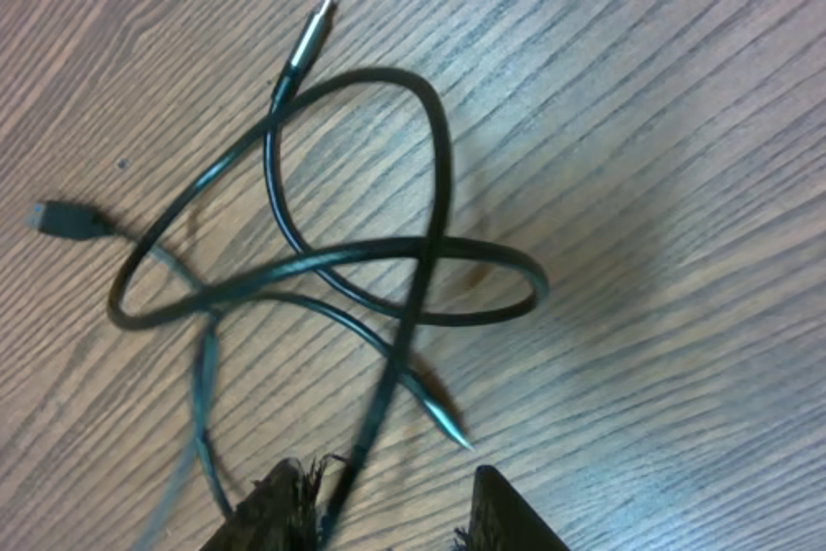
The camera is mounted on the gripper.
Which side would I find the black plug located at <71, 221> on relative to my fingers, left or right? Measured against the claw, the black plug located at <71, 221> lies left.
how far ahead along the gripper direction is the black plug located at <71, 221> For the fingertips to be even with the black plug located at <71, 221>, the arm must advance 16.7 cm.
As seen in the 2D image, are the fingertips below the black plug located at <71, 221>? Yes.
